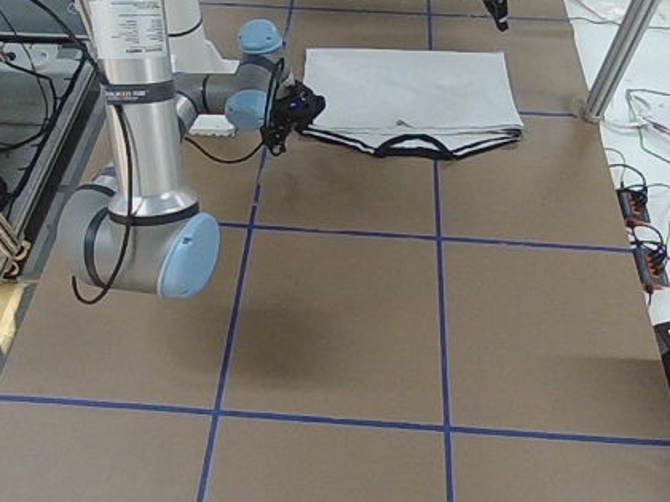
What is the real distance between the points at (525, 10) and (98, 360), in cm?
147.9
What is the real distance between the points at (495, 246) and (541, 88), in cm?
53.4
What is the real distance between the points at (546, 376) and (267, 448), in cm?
51.2
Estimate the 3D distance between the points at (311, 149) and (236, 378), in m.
0.587
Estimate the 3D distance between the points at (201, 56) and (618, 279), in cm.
102.0
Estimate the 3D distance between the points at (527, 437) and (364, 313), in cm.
35.8
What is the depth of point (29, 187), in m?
2.261
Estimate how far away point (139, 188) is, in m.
0.733
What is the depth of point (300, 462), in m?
0.972
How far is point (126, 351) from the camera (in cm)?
108.8
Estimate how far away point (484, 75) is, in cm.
151.4
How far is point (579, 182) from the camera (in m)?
1.331
